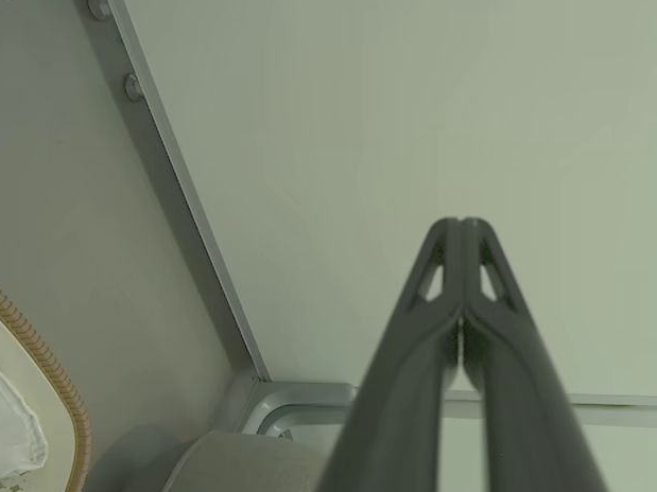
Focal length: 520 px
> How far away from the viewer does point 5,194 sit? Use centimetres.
61.5
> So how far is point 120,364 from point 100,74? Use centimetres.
38.5
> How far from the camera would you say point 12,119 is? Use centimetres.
61.5
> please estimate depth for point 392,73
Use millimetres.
589
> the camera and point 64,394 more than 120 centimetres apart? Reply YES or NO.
NO.
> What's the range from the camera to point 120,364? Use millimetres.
786
